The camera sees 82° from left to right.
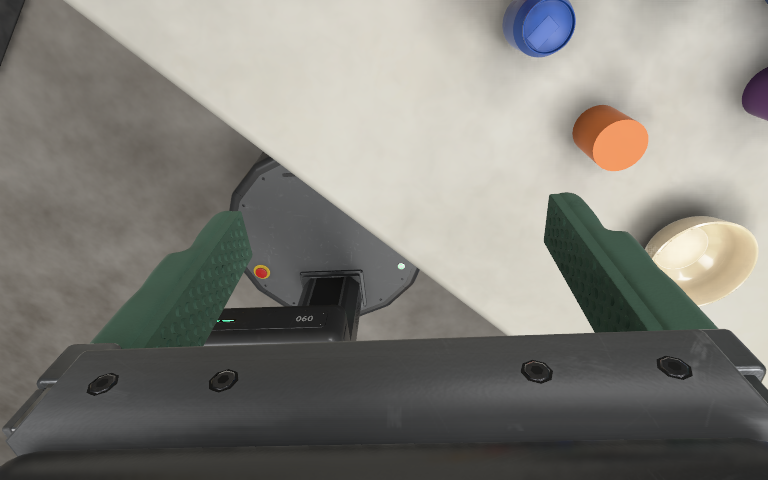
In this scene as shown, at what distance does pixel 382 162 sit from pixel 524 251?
216 mm

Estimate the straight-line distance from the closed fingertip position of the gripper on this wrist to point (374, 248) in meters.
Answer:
1.042

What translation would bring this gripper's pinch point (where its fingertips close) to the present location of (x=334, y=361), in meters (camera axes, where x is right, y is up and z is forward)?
(-0.012, -0.026, -0.090)

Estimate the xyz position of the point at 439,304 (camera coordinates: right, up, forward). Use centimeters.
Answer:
(20.4, -23.7, 161.4)

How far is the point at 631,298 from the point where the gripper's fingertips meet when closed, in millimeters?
84

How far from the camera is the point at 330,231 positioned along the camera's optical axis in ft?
3.881

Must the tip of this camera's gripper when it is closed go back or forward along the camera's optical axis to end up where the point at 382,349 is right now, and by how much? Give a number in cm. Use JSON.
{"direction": "back", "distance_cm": 8.8}

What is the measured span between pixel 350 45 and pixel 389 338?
4.548 feet

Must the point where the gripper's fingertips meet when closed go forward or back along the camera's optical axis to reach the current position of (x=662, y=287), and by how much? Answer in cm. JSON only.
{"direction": "back", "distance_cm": 6.0}

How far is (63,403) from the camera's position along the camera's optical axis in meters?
0.070

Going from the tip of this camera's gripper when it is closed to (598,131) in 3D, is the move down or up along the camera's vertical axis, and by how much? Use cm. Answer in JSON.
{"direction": "up", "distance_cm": 10.1}

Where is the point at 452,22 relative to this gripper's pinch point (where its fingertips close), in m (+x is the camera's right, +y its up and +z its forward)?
(0.064, 0.209, 0.270)

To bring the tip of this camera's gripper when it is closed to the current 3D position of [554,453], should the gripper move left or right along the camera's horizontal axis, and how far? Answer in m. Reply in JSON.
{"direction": "right", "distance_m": 0.018}

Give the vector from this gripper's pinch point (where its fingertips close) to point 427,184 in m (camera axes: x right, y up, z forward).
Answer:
(0.048, 0.060, 0.356)

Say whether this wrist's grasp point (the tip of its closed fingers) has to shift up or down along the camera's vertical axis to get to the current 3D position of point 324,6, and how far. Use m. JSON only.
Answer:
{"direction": "up", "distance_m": 0.223}

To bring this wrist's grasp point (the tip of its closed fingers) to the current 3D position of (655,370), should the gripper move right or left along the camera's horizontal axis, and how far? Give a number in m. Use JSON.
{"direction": "right", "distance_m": 0.038}

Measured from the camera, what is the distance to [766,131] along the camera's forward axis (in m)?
0.477

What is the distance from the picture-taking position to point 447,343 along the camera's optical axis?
0.248 ft

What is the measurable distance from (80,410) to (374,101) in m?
0.443

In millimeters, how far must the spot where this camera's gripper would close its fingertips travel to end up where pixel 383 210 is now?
376
